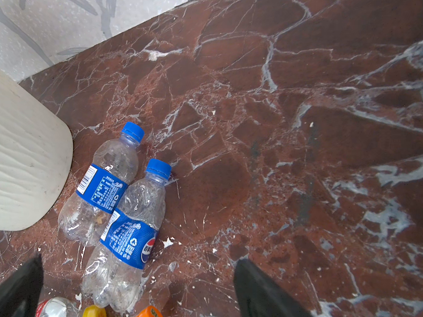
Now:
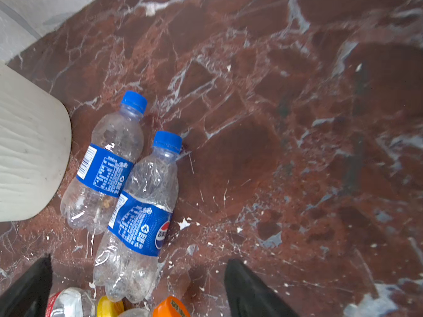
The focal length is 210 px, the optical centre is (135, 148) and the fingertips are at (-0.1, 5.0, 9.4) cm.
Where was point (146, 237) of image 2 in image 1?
[133, 250]
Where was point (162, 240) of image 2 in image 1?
[147, 255]
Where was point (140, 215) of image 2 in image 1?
[130, 230]
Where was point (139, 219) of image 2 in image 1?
[129, 233]
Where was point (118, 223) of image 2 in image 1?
[110, 236]
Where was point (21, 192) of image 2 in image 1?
[21, 202]
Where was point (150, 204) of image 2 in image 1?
[140, 220]
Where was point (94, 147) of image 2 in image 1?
[94, 166]
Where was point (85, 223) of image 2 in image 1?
[79, 235]
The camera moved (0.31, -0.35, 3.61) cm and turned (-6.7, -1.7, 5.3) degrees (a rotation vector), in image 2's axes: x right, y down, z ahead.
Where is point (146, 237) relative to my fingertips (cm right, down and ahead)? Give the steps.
Match in image 1: (133, 250)
Lens distortion: small, but non-square pixels can throw off triangulation
Depth ≈ 18.6 cm
Right of the camera ≈ 1.0 cm
Down from the camera ≈ 7.4 cm
Offset = (right, down, depth) − fingertips = (1.0, 7.4, 18.6) − (-0.1, 5.0, 9.4) = (1.1, 2.4, 9.2) cm
Would the fingertips close on that exact spot? no
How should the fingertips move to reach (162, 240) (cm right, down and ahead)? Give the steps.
Match in image 1: (147, 255)
Lens distortion: small, but non-square pixels can throw off triangulation
Depth ≈ 20.0 cm
Right of the camera ≈ 2.6 cm
Down from the camera ≈ 8.2 cm
Offset = (right, down, depth) − fingertips = (2.6, 8.2, 20.0) − (-0.1, 5.0, 9.4) = (2.7, 3.2, 10.6) cm
Would the fingertips close on that exact spot? no
